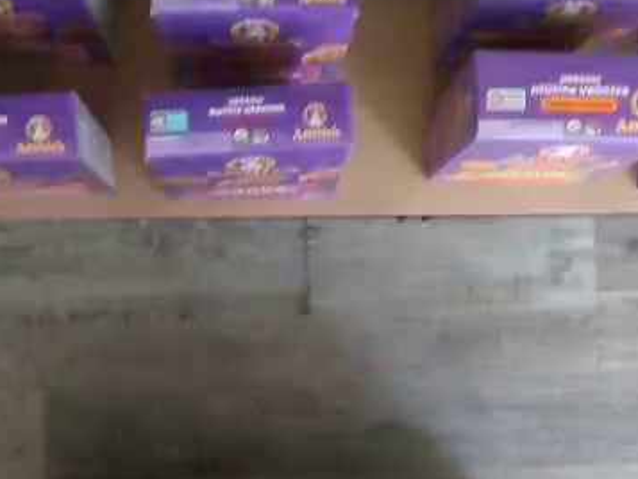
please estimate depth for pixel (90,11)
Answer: I'd estimate 778 mm.
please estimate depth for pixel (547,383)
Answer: I'd estimate 975 mm.
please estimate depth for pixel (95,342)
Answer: I'd estimate 959 mm.
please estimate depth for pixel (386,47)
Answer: I'd estimate 921 mm.
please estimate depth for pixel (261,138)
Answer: I'd estimate 709 mm.
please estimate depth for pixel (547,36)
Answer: I'd estimate 840 mm.
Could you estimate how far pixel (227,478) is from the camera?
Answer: The depth is 953 mm.
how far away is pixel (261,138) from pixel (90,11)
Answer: They're about 172 mm apart.
